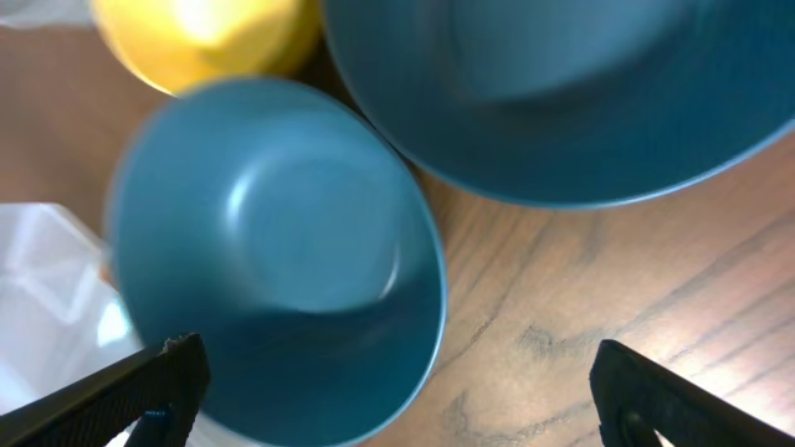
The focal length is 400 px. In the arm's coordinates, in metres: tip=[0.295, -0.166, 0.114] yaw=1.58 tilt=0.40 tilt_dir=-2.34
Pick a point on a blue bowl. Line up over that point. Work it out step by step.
Blue bowl: at (275, 237)
Where the gripper would land: (463, 254)
Offset right in the picture ≈ -0.114 m
Offset up in the picture ≈ 0.002 m
Picture right, in the arm's axes = (cos(yaw), sin(yaw)) = (cos(1.58), sin(1.58)) = (-0.009, 1.000)
Picture up, in the arm's axes = (-sin(yaw), cos(yaw)) = (-1.000, -0.009)
Move = offset right * picture right + offset up * picture up = -0.114 * (-0.009, 1.000) + 0.002 * (-1.000, -0.009) = (-0.001, -0.114) m
Goal = tip + move = (0.295, -0.166) + (-0.001, -0.114) = (0.294, -0.280) m
Distance to move = sqrt((-0.001)^2 + (-0.114)^2) = 0.114 m
Lined up before the move (within 0.02 m)? 0.114 >= 0.02, so no
